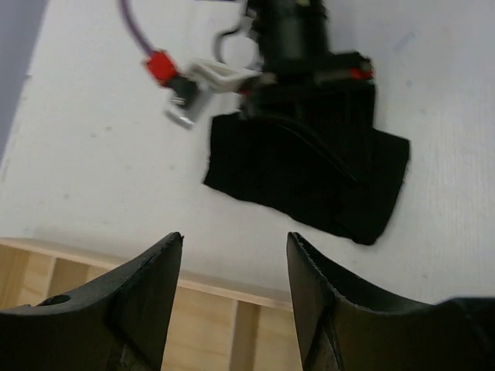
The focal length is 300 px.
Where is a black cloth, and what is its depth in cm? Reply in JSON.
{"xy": [261, 164], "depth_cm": 31.4}
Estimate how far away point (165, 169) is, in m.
0.364
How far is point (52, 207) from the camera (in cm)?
41.7
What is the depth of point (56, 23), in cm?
51.2
